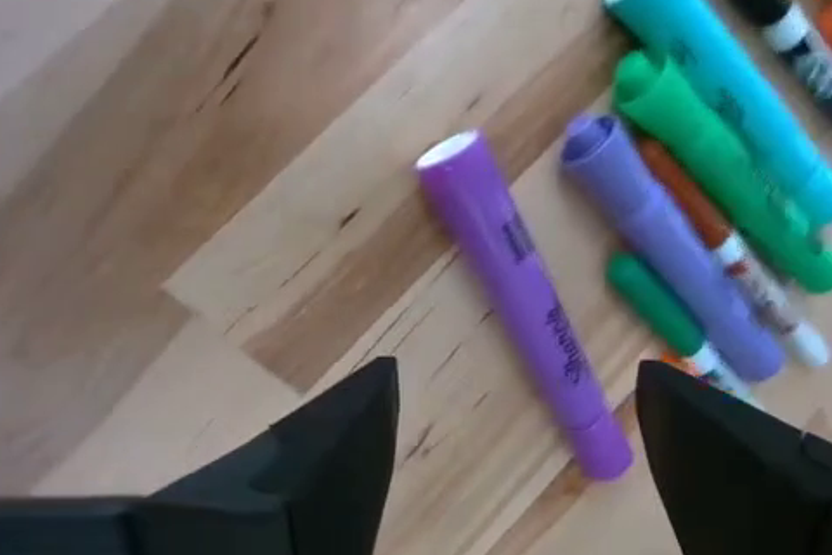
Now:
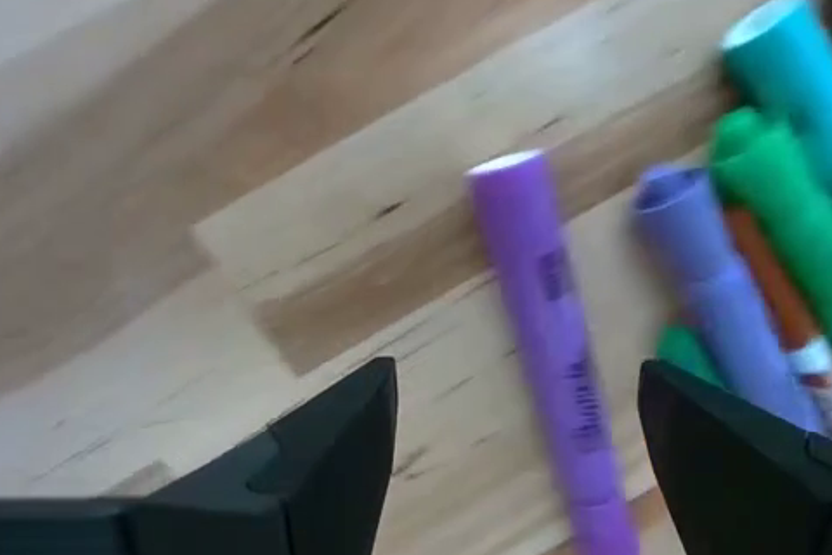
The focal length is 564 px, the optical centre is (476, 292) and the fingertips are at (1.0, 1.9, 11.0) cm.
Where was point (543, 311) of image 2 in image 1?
[512, 272]
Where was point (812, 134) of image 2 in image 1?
[692, 61]
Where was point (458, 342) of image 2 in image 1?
[438, 320]
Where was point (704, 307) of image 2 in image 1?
[641, 233]
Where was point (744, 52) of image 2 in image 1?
[625, 1]
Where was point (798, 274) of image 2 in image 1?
[706, 186]
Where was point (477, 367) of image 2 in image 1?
[460, 339]
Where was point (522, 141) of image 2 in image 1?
[453, 125]
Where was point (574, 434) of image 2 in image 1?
[560, 373]
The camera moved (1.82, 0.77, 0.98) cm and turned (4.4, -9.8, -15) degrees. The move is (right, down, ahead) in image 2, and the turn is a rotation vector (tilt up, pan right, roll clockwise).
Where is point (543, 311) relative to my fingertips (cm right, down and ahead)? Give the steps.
In image 1: (512, 272)
Lens distortion: small
With the camera's turn undone = (512, 272) rotated by (-4.4, 9.8, 15) degrees = (608, 338)
Parallax in x = 608 − 543 = 65 px
Pixels from centre = 608 − 476 = 132 px
Depth = (focal length × move right − pixels from centre × move ahead) ÷ parallax = (564 × 1.82 − 132 × 0.98) ÷ 65 = (1026.48 − 129.36) ÷ 65 = 897.12 ÷ 65 = 13.8 cm
Right of the camera = (x − centre x) × depth ÷ focal length = (543 − 476) × 13.8 ÷ 564 = 1.6 cm
Down from the camera = (y − centre y) × depth ÷ focal length = (311 − 292) × 13.8 ÷ 564 = 0.5 cm
From the fingertips = (right, down, depth) − fingertips = (1.6, 0.5, 13.8) − (1.0, 1.9, 11.0) = (0.6, -1.4, 2.8) cm
Between the fingers? no
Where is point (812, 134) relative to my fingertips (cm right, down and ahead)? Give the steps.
In image 1: (692, 61)
Lens distortion: small
With the camera's turn undone = (692, 61) rotated by (-4.4, 9.8, 15) degrees = (856, 171)
Parallax in x = 856 − 812 = 44 px
Pixels from centre = 856 − 476 = 380 px
Depth = (focal length × move right − pixels from centre × move ahead) ÷ parallax = (564 × 1.82 − 380 × 0.98) ÷ 44 = (1026.48 − 372.4) ÷ 44 = 654.08 ÷ 44 = 14.9 cm
Right of the camera = (x − centre x) × depth ÷ focal length = (812 − 476) × 14.9 ÷ 564 = 8.9 cm
Down from the camera = (y − centre y) × depth ÷ focal length = (134 − 292) × 14.9 ÷ 564 = -4.2 cm
From the fingertips = (right, down, depth) − fingertips = (8.9, -4.2, 14.9) − (1.0, 1.9, 11.0) = (7.9, -6.1, 3.9) cm
Between the fingers? no
